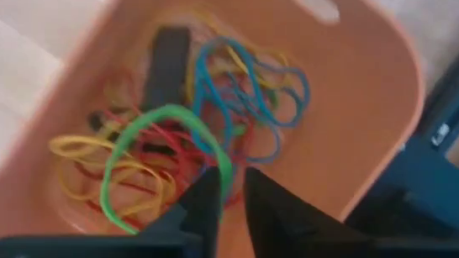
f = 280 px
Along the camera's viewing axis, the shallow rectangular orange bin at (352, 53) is 13.0 centimeters out.
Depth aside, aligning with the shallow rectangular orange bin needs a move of 5.9 centimeters right and 4.5 centimeters up.
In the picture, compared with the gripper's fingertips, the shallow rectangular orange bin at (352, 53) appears higher.
